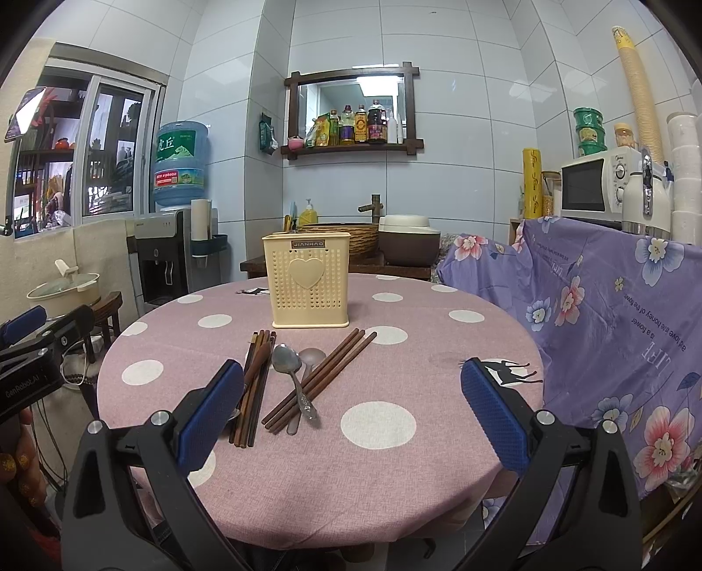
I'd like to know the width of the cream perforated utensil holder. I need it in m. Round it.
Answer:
Best guess: 0.13 m.
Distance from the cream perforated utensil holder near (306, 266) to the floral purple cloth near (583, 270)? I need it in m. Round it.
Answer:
Roughly 0.78 m.
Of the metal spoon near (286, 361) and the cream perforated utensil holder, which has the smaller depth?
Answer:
the metal spoon
